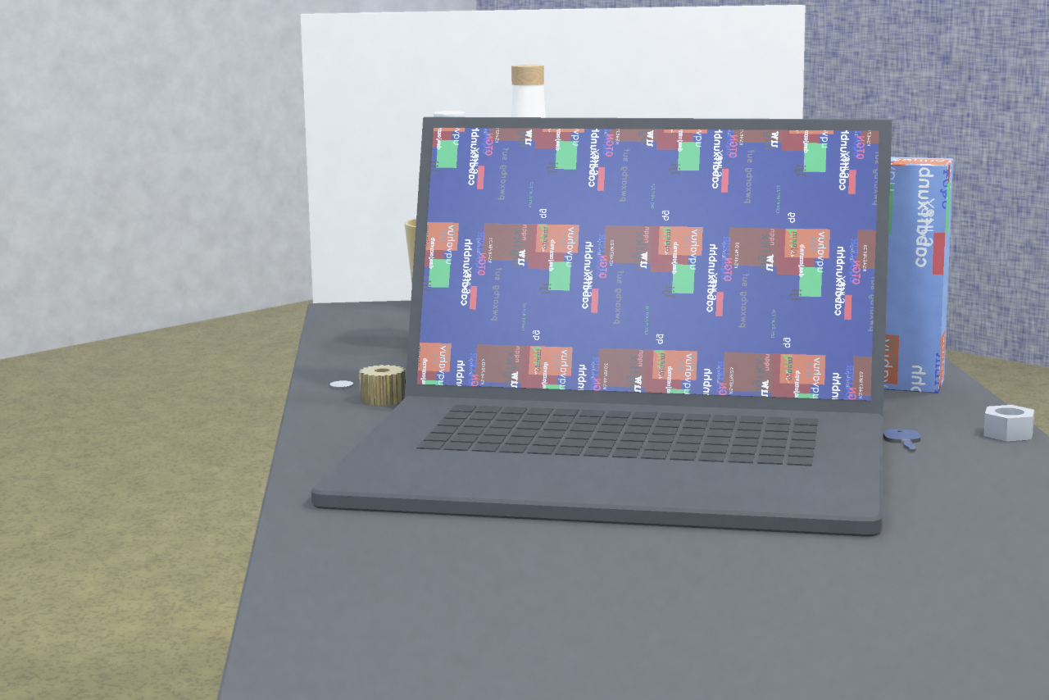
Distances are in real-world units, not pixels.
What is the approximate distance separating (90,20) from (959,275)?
2.570m

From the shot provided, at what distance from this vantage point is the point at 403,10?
583.2 cm

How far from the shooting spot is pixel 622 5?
5579mm

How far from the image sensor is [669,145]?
1300 mm

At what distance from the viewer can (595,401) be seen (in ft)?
4.217

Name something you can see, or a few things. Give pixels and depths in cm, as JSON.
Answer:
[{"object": "key", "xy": [902, 438], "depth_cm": 121.7}, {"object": "nut", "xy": [1009, 423], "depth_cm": 121.1}]

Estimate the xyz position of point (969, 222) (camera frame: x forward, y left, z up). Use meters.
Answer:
(4.813, -1.224, 0.351)

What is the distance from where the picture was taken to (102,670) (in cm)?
284.6

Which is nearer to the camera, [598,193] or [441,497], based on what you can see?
[441,497]

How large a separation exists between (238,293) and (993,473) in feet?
14.978

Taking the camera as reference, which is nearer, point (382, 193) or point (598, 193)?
point (598, 193)

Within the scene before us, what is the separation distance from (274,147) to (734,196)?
4.399 m

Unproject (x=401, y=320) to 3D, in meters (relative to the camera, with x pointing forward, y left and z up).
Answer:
(1.630, 0.114, 0.028)

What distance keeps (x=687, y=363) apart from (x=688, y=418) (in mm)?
55

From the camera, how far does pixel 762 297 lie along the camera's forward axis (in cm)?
127.2

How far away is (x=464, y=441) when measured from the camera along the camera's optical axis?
46.82 inches

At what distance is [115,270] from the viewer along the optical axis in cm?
521.1

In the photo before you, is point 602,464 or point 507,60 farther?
point 507,60
